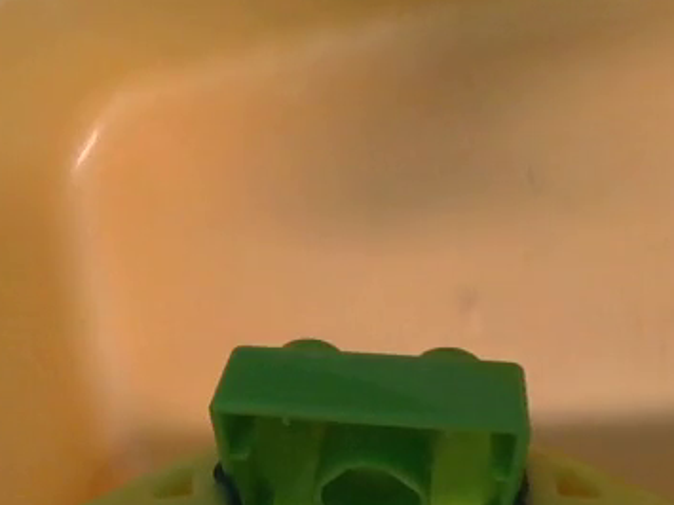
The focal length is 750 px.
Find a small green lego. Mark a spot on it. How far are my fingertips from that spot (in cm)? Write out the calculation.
Where the fingertips would meet: at (380, 494), depth ≈ 9.3 cm
Small green lego: at (373, 466), depth ≈ 7.2 cm
Forward = object depth - fingertip depth = 7.2 - 9.3 = -2.1 cm
Right of the fingertips ≈ -0.1 cm
Down from the fingertips ≈ -1.1 cm
Total distance = √(forward² + right² + down²) = √((-2.1)² + (-0.1)² + (-1.1)²) = 2.4 cm
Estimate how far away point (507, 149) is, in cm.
16.5
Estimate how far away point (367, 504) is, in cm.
7.7
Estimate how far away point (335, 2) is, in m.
0.16
